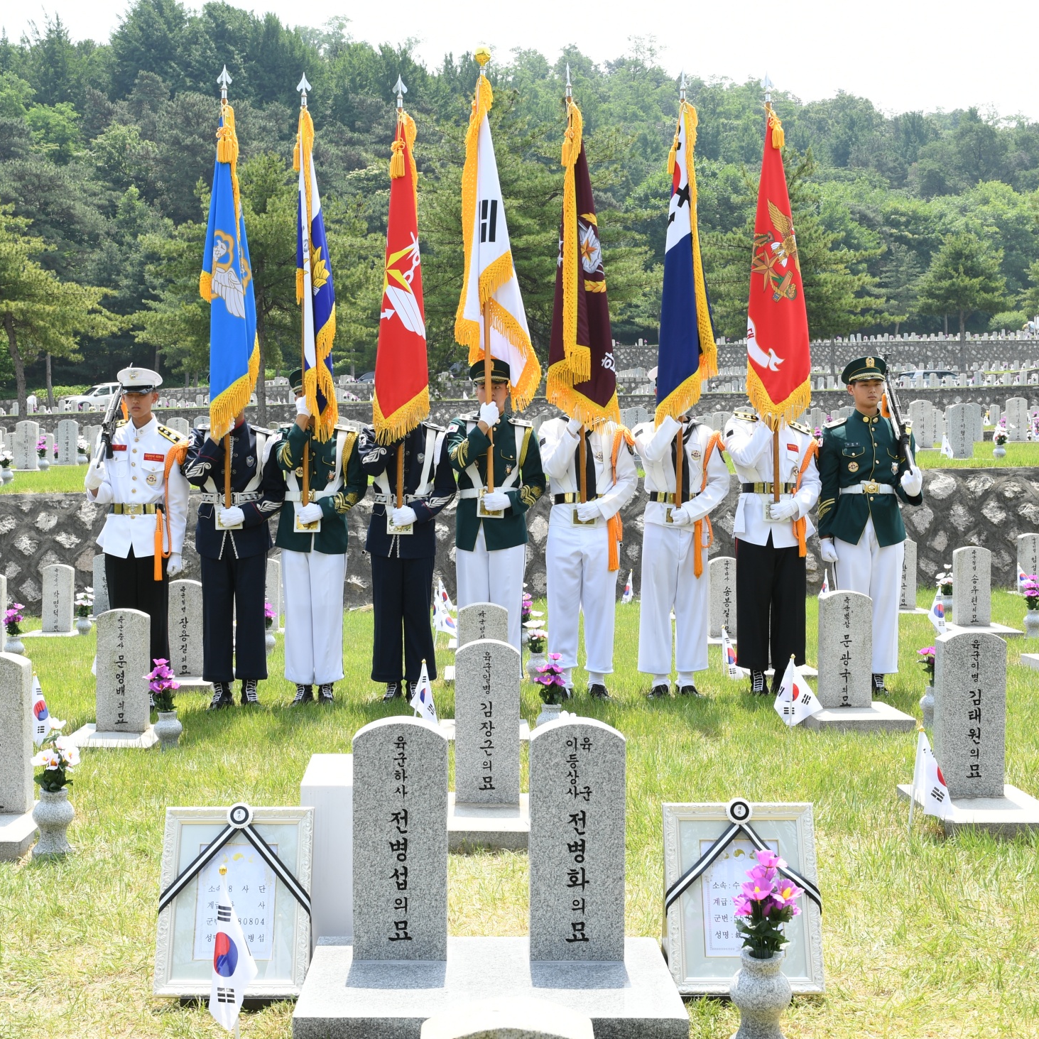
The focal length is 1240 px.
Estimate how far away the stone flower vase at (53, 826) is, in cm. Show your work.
Endpoints: (52, 791), (52, 855)
Physical span ≈ 31.0 cm
Span in pixels = 855 − 791 = 64 px
Depth = focal length × physical span / span in pixels = 1240 × 31.0 / 64 = 600.6 cm
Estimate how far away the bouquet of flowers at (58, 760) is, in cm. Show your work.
Endpoints: (56, 734), (56, 793)
Physical span ≈ 28.6 cm
Span in pixels = 793 − 734 = 59 px
Depth = focal length × physical span / span in pixels = 1240 × 28.6 / 59 = 601.1 cm
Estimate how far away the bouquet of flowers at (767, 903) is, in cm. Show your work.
Endpoints: (785, 863), (745, 948)
Physical span ≈ 30.3 cm
Span in pixels = √((785 − 745)² + (948 − 863)²) = 94 px
Depth = focal length × physical span / span in pixels = 1240 × 30.3 / 94 = 399.7 cm
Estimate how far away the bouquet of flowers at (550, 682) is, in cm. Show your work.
Endpoints: (550, 653), (557, 705)
Physical span ≈ 31.9 cm
Span in pixels = √((557 − 550)² + (705 − 653)²) = 52 px
Depth = focal length × physical span / span in pixels = 1240 × 31.9 / 52 = 760.7 cm
